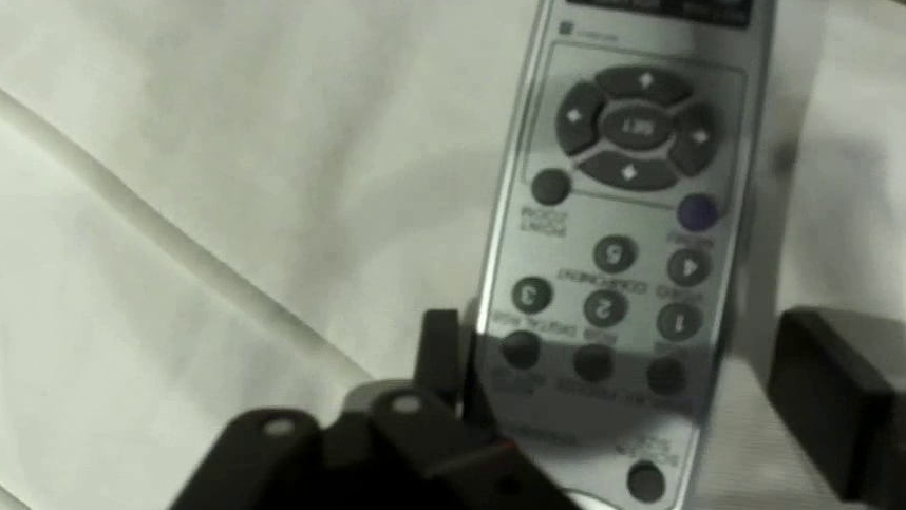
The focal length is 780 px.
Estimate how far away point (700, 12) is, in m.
0.15
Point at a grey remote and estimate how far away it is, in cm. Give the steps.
Location: (633, 152)
Endpoints: (503, 171), (743, 211)
Size in the image = √((743 − 503)² + (211 − 171)²) = 243 px
True size ≈ 4.5 cm
Depth = focal length × true size ÷ size in the image = 780 × 4.5 ÷ 243 = 14.4 cm
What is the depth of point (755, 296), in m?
0.16
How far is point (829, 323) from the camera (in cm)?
16.2
